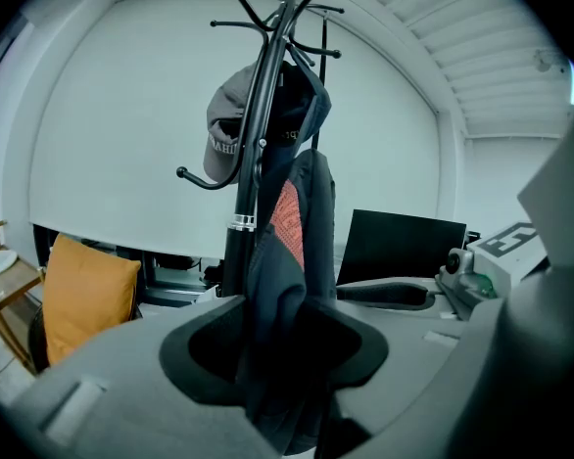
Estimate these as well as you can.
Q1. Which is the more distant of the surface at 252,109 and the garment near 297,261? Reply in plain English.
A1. The surface at 252,109 is the farther one.

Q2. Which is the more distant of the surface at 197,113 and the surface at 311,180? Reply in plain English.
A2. The surface at 197,113 is the farther one.

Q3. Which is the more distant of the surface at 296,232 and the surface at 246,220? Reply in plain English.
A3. The surface at 246,220 is the farther one.

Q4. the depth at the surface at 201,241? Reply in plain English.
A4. Close to 21.5 inches.

